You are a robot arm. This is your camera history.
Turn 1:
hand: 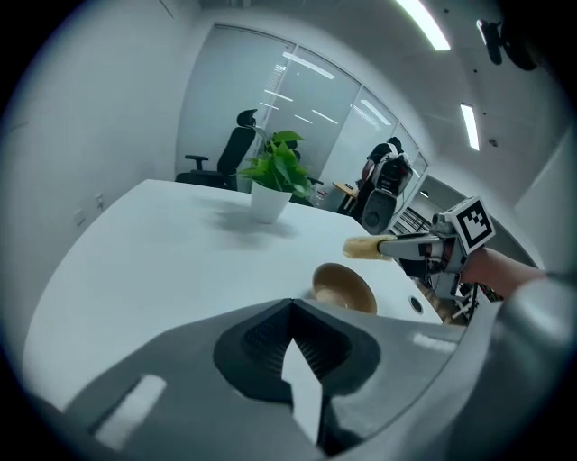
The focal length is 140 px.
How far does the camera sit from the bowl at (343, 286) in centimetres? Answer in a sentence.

The camera is 23 centimetres from the bowl at (343, 286).

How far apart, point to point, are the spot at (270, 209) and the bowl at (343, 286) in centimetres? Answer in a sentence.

My estimate is 23 centimetres.

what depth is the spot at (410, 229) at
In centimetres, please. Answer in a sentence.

It's roughly 296 centimetres from the lens.

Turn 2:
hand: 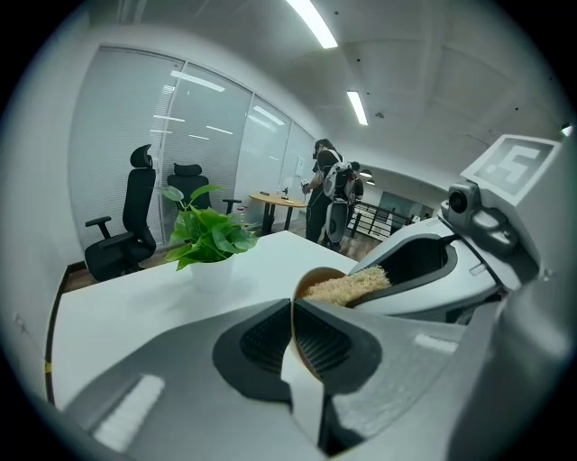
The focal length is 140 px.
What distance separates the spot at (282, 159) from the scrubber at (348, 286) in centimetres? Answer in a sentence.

My estimate is 282 centimetres.

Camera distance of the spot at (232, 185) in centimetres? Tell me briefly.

Looks like 189 centimetres.

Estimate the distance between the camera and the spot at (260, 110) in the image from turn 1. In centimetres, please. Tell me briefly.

About 131 centimetres from the camera.

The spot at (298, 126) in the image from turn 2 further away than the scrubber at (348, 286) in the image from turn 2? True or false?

True

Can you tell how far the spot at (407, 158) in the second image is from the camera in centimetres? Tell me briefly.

About 255 centimetres.

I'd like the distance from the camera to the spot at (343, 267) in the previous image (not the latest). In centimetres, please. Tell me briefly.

23 centimetres.

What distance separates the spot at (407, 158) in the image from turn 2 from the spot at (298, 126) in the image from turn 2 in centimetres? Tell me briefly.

Best guess: 284 centimetres.

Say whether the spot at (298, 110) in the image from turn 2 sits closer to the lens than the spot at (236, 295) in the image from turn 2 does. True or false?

False

